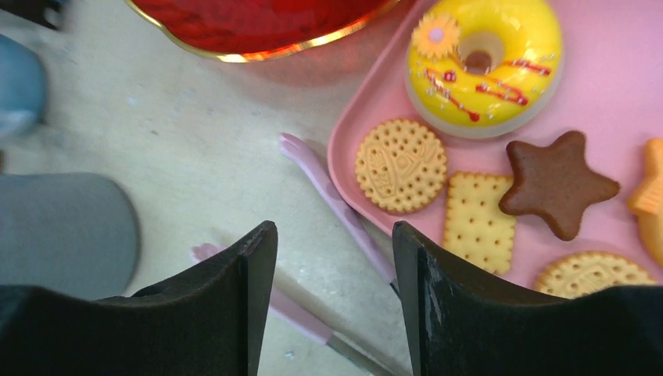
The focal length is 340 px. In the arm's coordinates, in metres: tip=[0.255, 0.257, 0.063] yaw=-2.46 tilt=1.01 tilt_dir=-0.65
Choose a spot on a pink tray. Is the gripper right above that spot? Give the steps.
Pink tray: pixel (606, 101)
Where the gripper would land: (363, 225)
Error right in the image ≈ 0.116 m
Error up in the image ≈ 0.058 m
Image right, in the arm's axes = (cos(yaw), sin(yaw)) = (cos(-2.46), sin(-2.46)) = (-0.777, -0.630)
Image up, in the arm's axes = (-sin(yaw), cos(yaw)) = (0.630, -0.777)
Move = error right · image right + error up · image up = 0.116 · (-0.777, -0.630) + 0.058 · (0.630, -0.777) = (-0.054, -0.118) m
Target = tip + move = (0.255, 0.257) + (-0.054, -0.118) = (0.201, 0.139) m
Length of the move = √((-0.054)² + (-0.118)²) = 0.130 m
Lined up (within 0.02 m)? 0.130 ≥ 0.02, so no
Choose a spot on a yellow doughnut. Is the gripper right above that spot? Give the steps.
Yellow doughnut: pixel (484, 51)
Where the gripper would land: (363, 225)
Error right in the image ≈ 0.064 m
Error up in the image ≈ 0.078 m
Image right, in the arm's axes = (cos(yaw), sin(yaw)) = (cos(-2.46), sin(-2.46)) = (-0.777, -0.630)
Image up, in the arm's axes = (-sin(yaw), cos(yaw)) = (0.630, -0.777)
Move = error right · image right + error up · image up = 0.064 · (-0.777, -0.630) + 0.078 · (0.630, -0.777) = (-0.001, -0.101) m
Target = tip + move = (0.255, 0.257) + (-0.001, -0.101) = (0.254, 0.156) m
Length of the move = √((-0.001)² + (-0.101)²) = 0.101 m
Lined up (within 0.02 m)? 0.101 ≥ 0.02, so no
